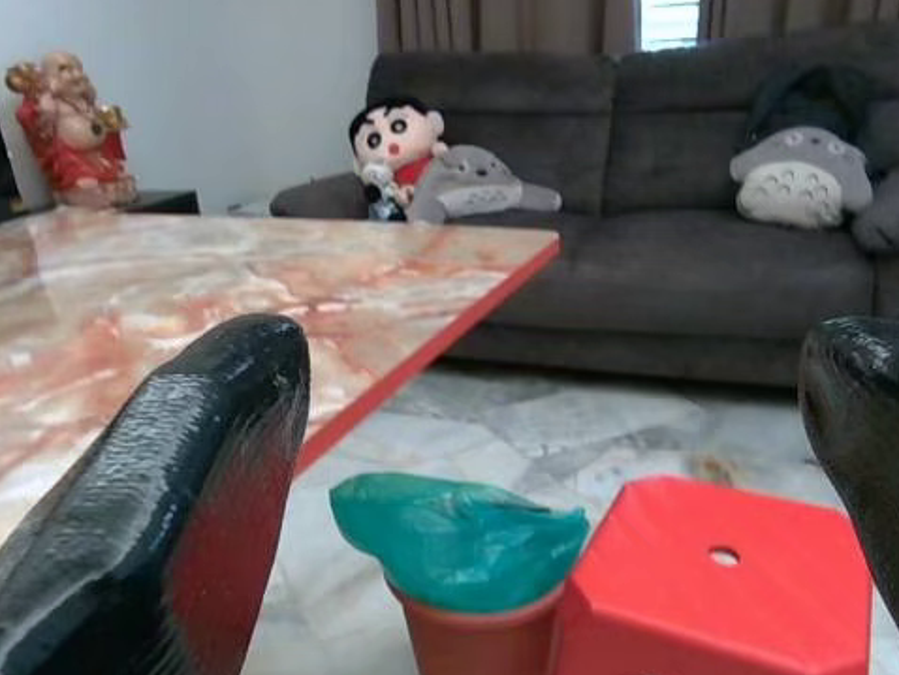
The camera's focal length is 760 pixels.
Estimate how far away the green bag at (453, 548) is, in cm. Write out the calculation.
True size ≈ 15.8 cm
Edges: (445, 607), (463, 484)
Apparent size = sqrt((463 - 445)^2 + (607 - 484)^2) = 124 px
Depth = focal length * true size / apparent size = 760 * 15.8 / 124 = 96.8 cm
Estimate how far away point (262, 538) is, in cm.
8.2
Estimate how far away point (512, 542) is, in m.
0.92
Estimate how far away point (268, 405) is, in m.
0.08
